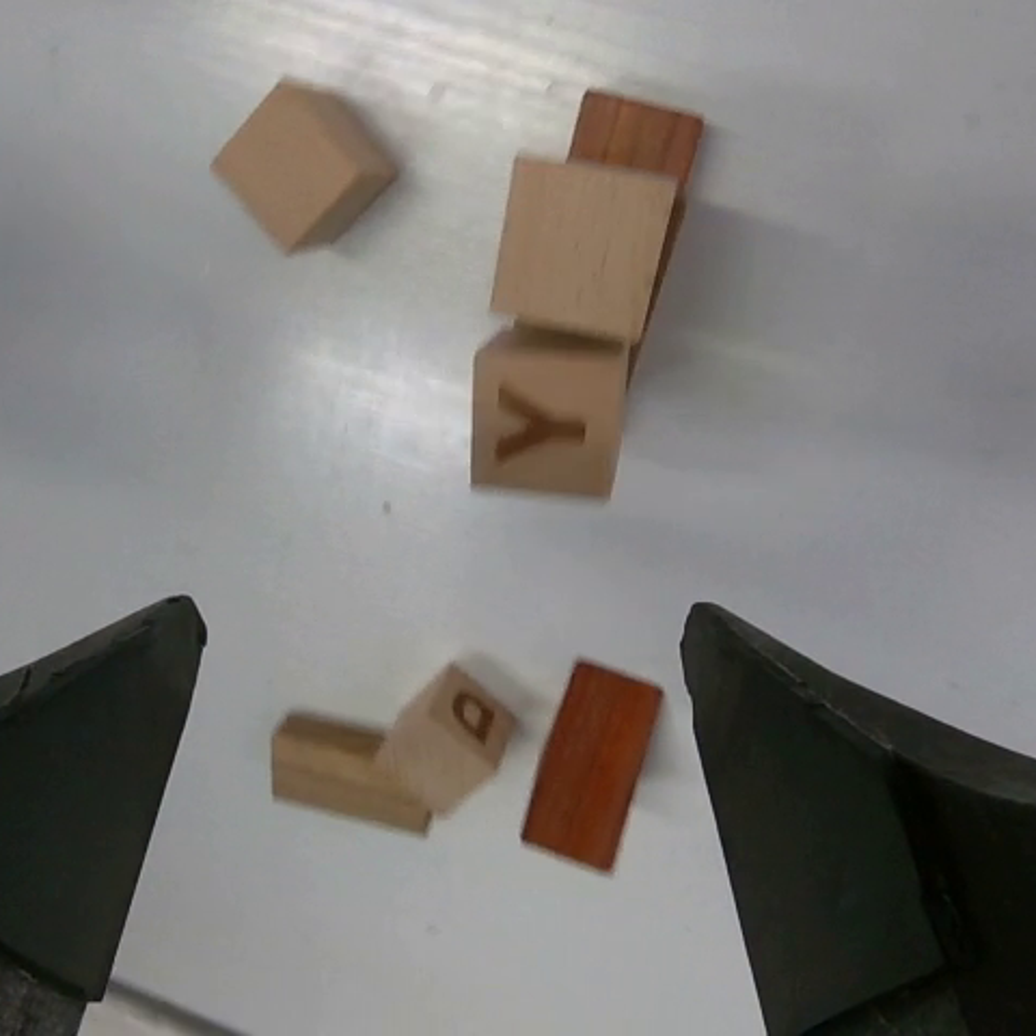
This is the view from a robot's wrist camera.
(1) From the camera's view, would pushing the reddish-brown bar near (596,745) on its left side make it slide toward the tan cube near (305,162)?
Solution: No.
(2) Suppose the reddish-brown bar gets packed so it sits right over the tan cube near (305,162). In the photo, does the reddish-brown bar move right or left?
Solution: Left.
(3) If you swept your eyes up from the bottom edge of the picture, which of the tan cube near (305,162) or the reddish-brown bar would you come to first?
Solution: The reddish-brown bar.
